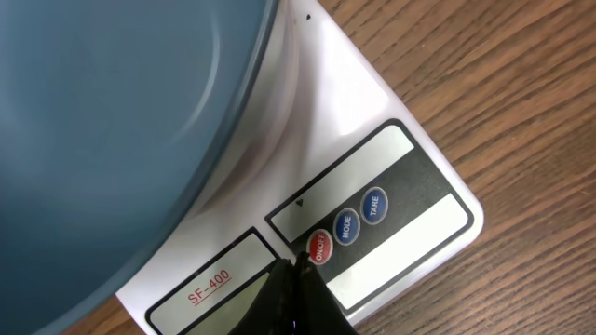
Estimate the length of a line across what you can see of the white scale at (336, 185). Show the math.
Real size ≈ 15.1 cm
Edges: (132, 316), (400, 101)
Size in pixels = √((400 - 132)² + (316 - 101)²) = 344 px
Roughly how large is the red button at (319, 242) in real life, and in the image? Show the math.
Real size ≈ 1.6 cm
Edges: (319, 229), (319, 264)
Size in pixels = 264 - 229 = 35 px
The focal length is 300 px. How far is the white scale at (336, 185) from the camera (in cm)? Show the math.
Depth = focal length · real size / size in pixels = 300 · 15.1 / 344 = 13.2 cm
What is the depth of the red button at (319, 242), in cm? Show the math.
Depth = focal length · real size / size in pixels = 300 · 1.6 / 35 = 13.7 cm
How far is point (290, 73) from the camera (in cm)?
11.6
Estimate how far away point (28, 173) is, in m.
0.121
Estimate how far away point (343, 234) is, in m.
0.127
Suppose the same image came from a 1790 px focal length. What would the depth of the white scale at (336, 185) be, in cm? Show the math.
Depth = focal length · real size / size in pixels = 1790 · 15.1 / 344 = 78.6 cm
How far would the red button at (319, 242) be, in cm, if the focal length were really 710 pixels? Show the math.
Depth = focal length · real size / size in pixels = 710 · 1.6 / 35 = 32.5 cm
